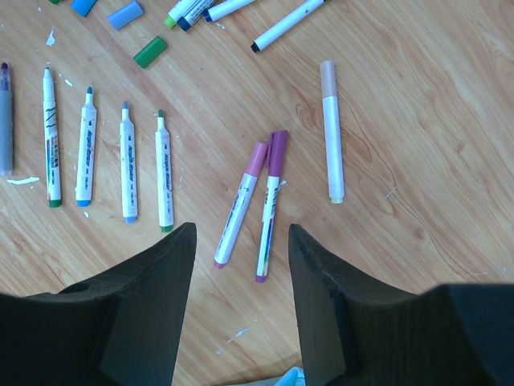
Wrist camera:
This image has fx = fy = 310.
<question>Under 33 cm from my fingertips to the beige pen?</question>
<answer>yes</answer>
<question>From this vantage point, how far off is the markers?</question>
<answer>28.5 cm</answer>
<question>What's the horizontal offset of the markers from the tool tip in this view?</question>
<answer>left 7.6 cm</answer>
